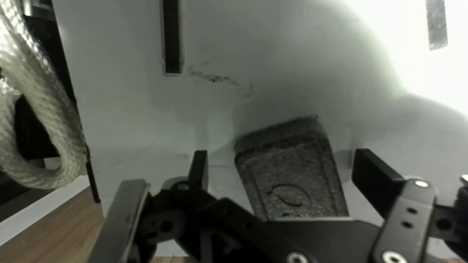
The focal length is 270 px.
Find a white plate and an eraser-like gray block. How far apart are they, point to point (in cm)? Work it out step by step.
White plate: at (120, 117), depth ≈ 17.7 cm
Eraser-like gray block: at (292, 179), depth ≈ 14.9 cm
Offset across the image ≈ 11.3 cm
Depth offset = 17.7 − 14.9 = 2.8 cm
Total distance = √(offset across the image² + depth offset²) = √(11.3² + 2.8²) = 11.6 cm
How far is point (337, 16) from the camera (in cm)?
14.4
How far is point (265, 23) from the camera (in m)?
0.15
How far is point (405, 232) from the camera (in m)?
0.08
